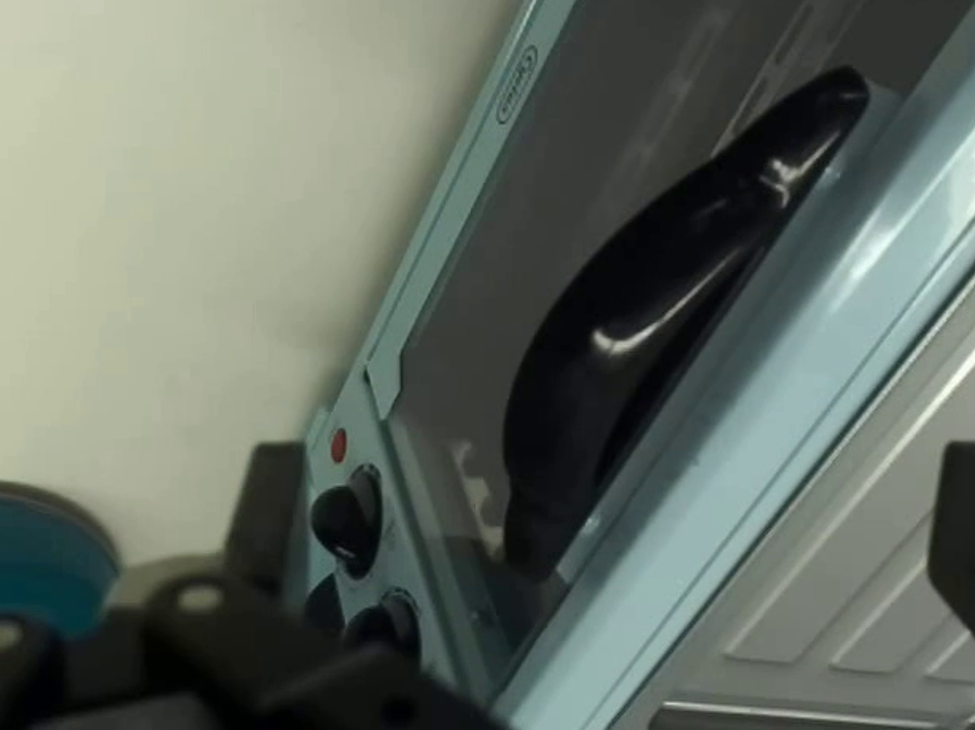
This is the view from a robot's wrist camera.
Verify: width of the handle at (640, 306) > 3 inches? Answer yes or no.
no
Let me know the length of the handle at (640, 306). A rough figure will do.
about 4 inches
